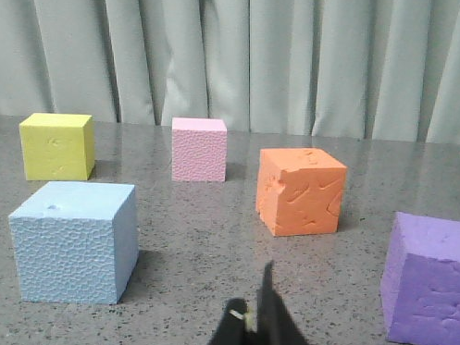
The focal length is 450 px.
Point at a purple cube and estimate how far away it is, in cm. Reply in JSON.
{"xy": [450, 273], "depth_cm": 24.8}
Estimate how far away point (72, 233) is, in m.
0.27
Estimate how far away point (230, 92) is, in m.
0.74
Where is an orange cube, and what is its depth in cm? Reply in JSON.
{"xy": [300, 179], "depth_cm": 37.7}
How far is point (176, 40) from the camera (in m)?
0.71
